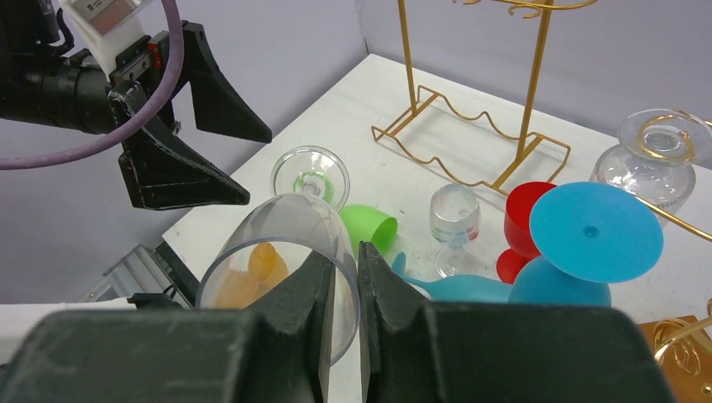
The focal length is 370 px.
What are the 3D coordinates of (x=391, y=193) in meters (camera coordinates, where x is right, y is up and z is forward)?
(0.075, 0.014, 0.714)

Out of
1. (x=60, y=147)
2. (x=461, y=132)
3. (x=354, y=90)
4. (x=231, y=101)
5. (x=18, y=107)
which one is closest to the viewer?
(x=18, y=107)

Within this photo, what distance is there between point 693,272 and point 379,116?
0.617 metres

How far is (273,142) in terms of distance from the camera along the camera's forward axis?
2.900 ft

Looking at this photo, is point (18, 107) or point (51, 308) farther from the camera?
point (51, 308)

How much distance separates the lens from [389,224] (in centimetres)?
61.4

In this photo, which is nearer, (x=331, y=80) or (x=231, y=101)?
(x=231, y=101)

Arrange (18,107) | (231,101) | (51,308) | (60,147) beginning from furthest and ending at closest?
(60,147)
(51,308)
(231,101)
(18,107)

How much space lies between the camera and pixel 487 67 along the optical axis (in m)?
0.774

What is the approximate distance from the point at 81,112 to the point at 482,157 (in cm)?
63.7

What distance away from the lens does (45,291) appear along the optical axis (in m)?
0.688

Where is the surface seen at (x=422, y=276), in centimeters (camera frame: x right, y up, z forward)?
(11.4, -12.5, 60.1)

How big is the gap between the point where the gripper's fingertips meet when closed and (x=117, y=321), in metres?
0.119

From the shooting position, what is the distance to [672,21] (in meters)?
0.500

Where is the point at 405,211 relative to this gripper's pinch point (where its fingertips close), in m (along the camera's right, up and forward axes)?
(0.100, -0.002, 0.533)

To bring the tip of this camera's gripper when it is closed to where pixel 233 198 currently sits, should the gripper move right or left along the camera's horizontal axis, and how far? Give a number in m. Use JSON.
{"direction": "left", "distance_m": 0.093}

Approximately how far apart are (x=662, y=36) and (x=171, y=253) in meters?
0.932

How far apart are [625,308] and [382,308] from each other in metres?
0.582

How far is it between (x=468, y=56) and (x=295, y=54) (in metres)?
0.391

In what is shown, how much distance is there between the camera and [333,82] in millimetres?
974

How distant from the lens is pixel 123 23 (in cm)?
23.7

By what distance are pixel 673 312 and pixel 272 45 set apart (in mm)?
842

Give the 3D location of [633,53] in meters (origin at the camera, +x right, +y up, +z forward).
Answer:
(0.436, 0.230, 0.560)

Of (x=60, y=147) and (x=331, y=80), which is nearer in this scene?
(x=60, y=147)

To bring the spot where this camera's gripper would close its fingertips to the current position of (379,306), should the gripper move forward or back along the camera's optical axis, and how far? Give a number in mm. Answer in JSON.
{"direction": "back", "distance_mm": 69}

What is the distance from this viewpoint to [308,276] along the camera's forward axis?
0.101m

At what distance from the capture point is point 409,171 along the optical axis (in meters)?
0.735
